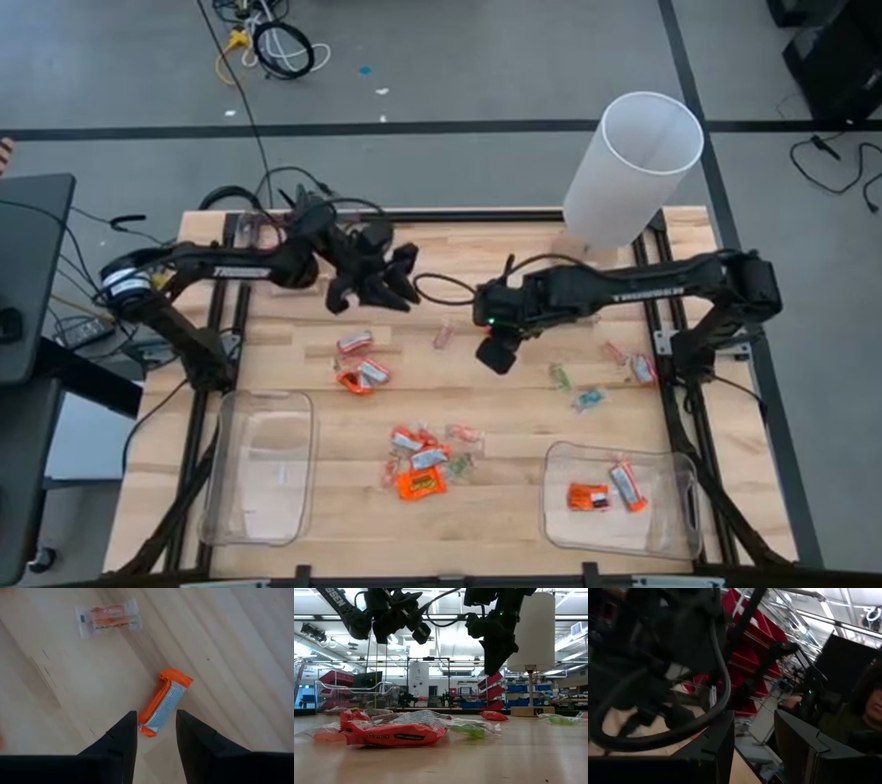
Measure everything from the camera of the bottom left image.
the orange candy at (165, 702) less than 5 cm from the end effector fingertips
no
